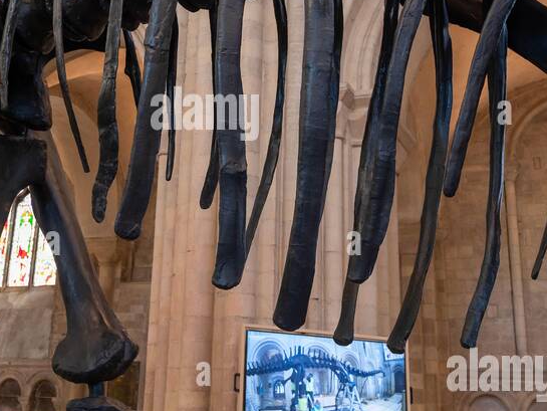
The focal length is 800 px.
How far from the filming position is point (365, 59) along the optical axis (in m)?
8.40

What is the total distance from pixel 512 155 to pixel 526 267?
6.79ft

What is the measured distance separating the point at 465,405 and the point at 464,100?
44.0ft

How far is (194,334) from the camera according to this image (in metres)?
7.16

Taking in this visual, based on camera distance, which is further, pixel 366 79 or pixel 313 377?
pixel 366 79

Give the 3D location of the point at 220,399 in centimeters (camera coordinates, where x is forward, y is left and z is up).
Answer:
(702, 47, -166)

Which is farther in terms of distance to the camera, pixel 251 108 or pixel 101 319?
pixel 251 108

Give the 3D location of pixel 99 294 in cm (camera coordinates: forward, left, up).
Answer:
(276, 60, -31)

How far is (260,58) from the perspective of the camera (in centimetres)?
756

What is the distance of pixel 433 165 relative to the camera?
188 cm

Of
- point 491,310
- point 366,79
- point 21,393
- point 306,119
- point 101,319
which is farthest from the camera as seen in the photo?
point 21,393

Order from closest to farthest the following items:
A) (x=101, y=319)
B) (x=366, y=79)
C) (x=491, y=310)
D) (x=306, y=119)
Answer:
(x=306, y=119) → (x=101, y=319) → (x=366, y=79) → (x=491, y=310)

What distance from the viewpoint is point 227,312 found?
7152 mm

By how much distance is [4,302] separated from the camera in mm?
18799

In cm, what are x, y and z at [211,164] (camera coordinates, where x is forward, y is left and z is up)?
(216, 17, 11)

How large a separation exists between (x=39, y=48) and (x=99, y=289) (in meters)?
0.86

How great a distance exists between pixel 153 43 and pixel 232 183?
43cm

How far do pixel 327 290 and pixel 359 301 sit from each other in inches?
11.4

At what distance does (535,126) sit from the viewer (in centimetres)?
1523

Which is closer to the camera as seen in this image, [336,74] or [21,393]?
[336,74]

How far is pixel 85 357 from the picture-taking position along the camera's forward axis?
262 centimetres

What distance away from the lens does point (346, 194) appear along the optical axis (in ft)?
24.9

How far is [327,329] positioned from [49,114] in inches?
178
